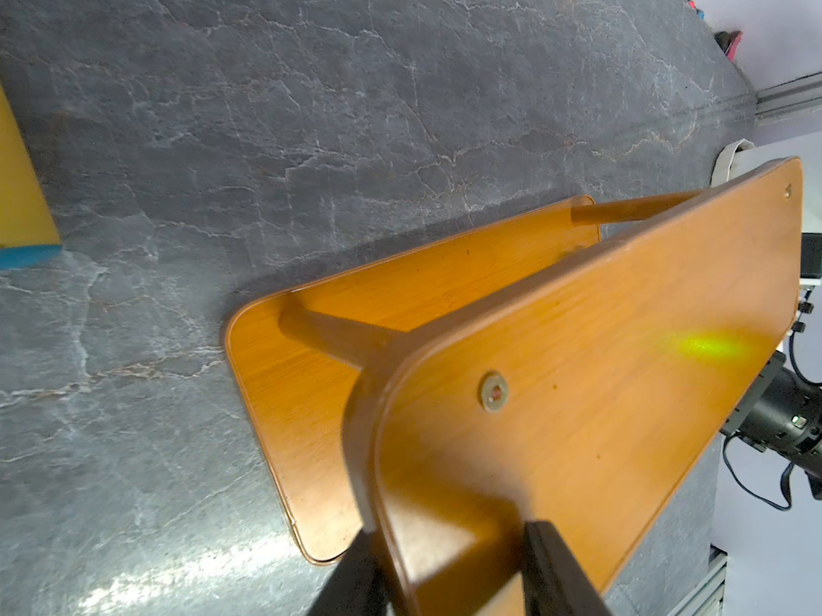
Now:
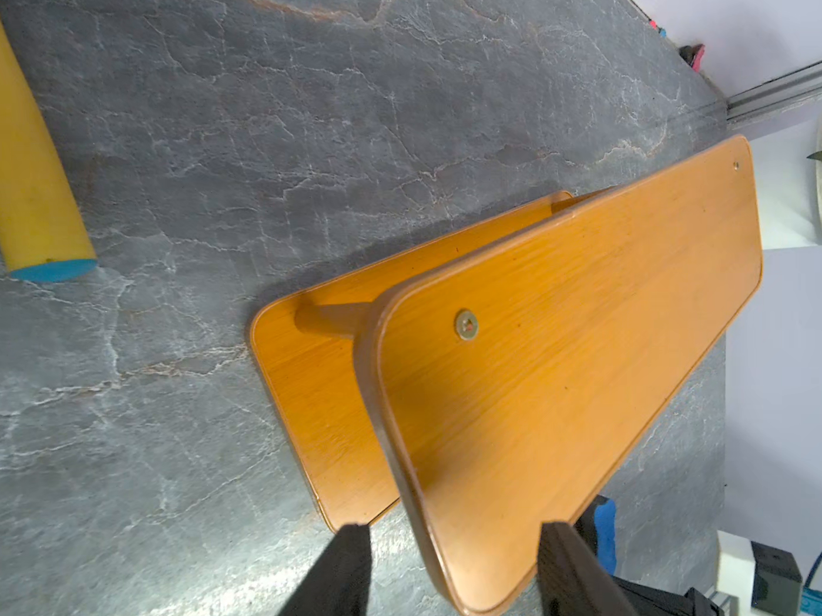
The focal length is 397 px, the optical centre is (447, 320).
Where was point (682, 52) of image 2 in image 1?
[718, 38]
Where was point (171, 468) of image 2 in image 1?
[148, 480]
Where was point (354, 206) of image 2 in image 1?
[364, 191]
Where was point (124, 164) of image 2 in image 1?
[98, 128]
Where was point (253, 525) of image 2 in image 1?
[239, 540]
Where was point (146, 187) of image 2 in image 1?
[124, 158]
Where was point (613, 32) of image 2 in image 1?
[651, 10]
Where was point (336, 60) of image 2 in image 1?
[353, 20]
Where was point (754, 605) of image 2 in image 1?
moved
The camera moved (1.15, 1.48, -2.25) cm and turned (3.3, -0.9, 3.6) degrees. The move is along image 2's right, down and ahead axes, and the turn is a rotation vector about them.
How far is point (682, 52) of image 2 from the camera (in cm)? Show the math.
Same point in image 1: (718, 38)
Lens distortion: small, but non-square pixels can throw off triangulation
Depth ≈ 55.6 cm
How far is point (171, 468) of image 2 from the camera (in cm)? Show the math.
Same point in image 1: (148, 480)
Lens distortion: small, but non-square pixels can throw off triangulation
Depth ≈ 18.5 cm
